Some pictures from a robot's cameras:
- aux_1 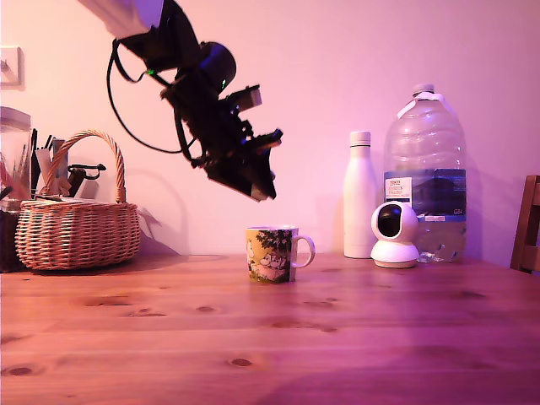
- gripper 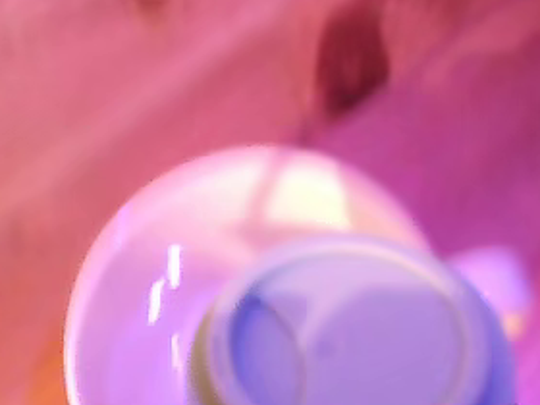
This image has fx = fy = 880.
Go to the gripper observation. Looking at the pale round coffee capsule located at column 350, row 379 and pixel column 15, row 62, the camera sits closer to the pale round coffee capsule located at column 350, row 379.
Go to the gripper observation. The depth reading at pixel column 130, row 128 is 11.0 in.
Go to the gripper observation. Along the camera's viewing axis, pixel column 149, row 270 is 7.8 in out.
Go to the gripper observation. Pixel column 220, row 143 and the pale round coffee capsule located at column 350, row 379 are 7.9 in apart.
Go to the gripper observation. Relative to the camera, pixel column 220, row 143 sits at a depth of 11.0 in.
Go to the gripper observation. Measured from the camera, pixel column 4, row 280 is 10.2 in away.
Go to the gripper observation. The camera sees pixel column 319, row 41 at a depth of 11.6 in.
